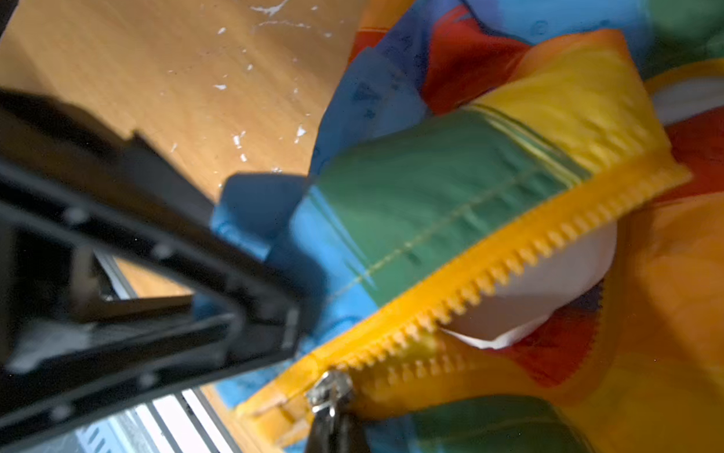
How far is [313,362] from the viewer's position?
9.5 cm

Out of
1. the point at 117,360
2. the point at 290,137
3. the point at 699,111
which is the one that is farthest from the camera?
the point at 290,137

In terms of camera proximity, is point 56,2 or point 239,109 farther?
point 56,2

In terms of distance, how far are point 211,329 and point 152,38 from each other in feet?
1.20

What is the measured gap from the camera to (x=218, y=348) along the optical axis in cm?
8.3

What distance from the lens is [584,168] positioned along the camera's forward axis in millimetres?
97

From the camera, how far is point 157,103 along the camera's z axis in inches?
13.48

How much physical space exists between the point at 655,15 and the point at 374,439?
207 millimetres

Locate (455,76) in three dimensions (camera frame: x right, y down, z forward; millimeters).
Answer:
(49, -75, 210)

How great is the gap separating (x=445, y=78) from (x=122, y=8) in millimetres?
348

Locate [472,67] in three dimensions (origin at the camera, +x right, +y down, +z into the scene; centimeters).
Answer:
(5.7, -7.8, 20.7)

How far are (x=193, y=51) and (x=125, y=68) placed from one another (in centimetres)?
8.7

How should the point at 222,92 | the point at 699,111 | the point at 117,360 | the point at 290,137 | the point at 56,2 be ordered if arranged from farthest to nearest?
the point at 56,2
the point at 222,92
the point at 290,137
the point at 699,111
the point at 117,360

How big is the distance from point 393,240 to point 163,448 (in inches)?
13.31

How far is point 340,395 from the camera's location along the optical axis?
9.1 cm

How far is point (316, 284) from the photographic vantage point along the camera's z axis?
0.302 feet

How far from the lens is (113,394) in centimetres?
7.7

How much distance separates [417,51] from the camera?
0.21m

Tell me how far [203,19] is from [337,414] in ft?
1.14

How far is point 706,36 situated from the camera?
186 mm

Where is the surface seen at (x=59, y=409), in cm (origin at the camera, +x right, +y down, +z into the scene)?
(-6.0, 3.4, 7.4)

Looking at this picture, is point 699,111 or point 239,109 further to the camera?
point 239,109

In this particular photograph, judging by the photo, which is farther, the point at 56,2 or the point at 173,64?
the point at 56,2
